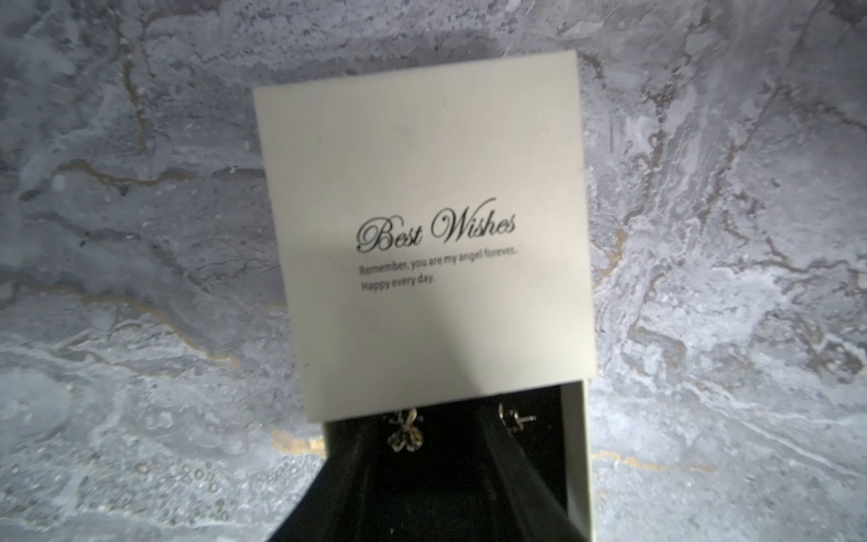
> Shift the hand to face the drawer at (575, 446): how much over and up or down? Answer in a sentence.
The move is 5.4 centimetres to the right and 2.0 centimetres down.
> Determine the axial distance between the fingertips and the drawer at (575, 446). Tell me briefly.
Close to 0.7 centimetres.
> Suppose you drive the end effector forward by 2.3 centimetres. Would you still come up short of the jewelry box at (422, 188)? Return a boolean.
False
